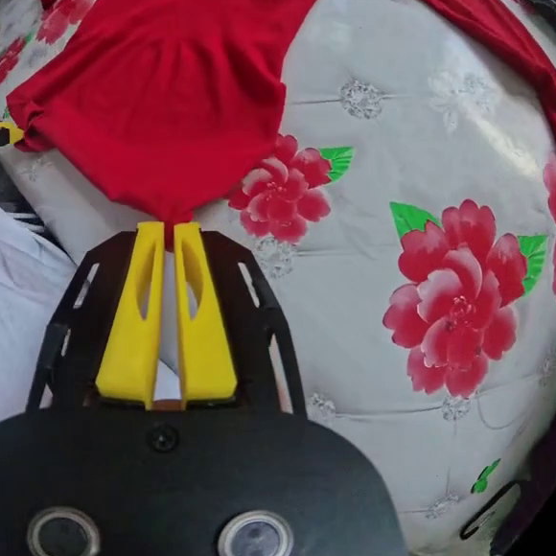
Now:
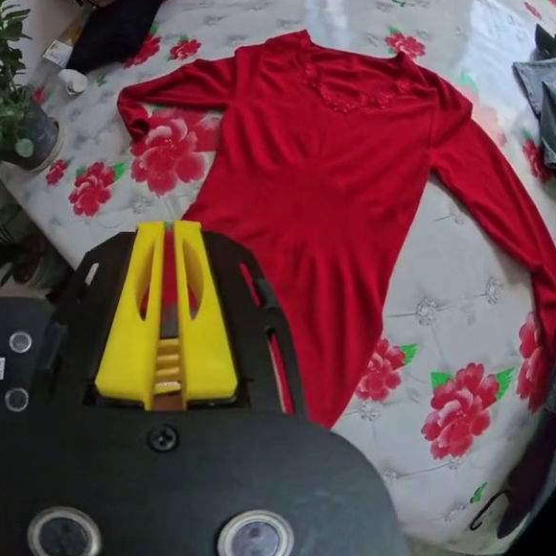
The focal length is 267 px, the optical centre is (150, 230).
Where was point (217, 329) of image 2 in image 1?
on the gripper
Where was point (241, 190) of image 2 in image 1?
[116, 9]
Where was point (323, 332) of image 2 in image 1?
[189, 127]
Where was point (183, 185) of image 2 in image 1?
[71, 27]
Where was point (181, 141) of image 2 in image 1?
out of view
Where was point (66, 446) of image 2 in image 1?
on the gripper
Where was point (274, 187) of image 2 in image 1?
out of view
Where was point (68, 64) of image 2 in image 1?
out of view
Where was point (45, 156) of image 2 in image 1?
out of view
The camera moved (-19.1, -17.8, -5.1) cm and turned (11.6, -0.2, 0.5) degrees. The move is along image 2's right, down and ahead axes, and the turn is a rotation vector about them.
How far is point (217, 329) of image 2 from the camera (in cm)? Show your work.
In image 1: it moves with the camera, so can't triangulate
Estimated depth: about 7.1 cm
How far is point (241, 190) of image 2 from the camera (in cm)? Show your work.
In image 1: (116, 9)
Lens distortion: too large to triangulate
Estimated depth: about 40.6 cm
